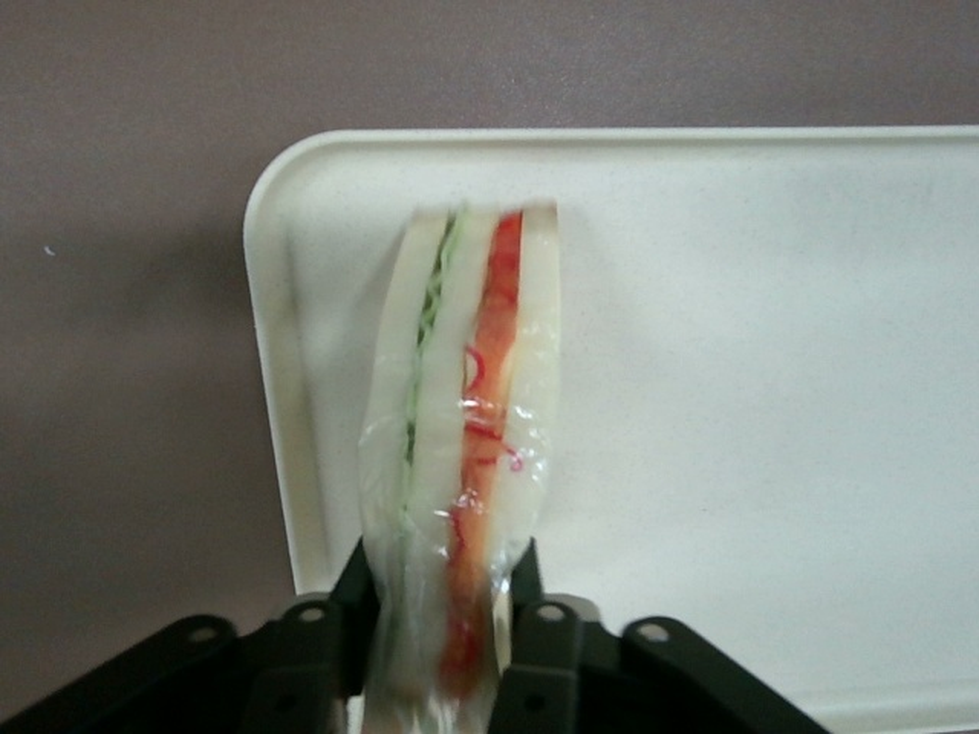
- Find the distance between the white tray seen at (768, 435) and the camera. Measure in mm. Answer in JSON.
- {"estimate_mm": 237}
